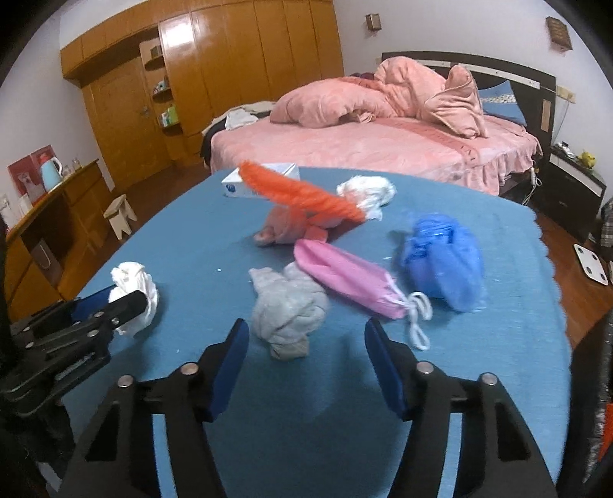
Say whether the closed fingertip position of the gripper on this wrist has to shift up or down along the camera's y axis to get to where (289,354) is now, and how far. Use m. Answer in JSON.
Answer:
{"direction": "down", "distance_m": 0.021}

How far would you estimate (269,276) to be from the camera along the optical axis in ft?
0.577

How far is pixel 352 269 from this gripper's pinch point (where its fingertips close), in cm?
5.0

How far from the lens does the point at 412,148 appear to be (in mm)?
574

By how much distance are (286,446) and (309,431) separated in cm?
1.7

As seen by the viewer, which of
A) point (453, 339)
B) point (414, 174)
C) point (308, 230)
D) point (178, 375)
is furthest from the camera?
point (414, 174)

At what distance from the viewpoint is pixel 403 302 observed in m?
0.140

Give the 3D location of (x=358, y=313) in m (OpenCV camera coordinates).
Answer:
(0.037, 0.037, 0.165)

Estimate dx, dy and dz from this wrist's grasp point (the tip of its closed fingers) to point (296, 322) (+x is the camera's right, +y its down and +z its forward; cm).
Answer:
(-0.7, -0.2, 0.2)

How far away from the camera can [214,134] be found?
1248mm

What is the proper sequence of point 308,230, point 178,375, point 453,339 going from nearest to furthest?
point 178,375, point 453,339, point 308,230

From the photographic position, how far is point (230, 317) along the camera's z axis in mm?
177

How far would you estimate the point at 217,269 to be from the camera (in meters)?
0.223

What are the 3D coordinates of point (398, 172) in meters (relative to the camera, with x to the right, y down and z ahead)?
(0.213, -0.209, 0.494)

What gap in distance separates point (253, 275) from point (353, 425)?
0.129 meters

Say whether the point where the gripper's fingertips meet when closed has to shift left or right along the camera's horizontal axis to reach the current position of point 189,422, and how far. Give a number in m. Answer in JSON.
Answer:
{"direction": "left", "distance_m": 0.034}

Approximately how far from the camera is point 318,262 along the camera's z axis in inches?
6.76

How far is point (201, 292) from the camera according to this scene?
0.663 feet

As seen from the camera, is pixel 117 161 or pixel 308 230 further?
pixel 117 161

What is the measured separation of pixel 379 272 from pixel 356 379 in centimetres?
7.0

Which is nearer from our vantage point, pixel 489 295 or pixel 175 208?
pixel 489 295

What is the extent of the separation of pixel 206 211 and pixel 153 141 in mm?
3285

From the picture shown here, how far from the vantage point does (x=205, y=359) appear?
8.0 cm

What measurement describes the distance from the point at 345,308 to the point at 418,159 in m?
0.538

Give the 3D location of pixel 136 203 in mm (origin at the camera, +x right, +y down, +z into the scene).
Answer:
(-1870, -646, 2040)

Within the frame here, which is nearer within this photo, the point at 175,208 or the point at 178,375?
the point at 178,375

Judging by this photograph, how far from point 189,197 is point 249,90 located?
9.160ft
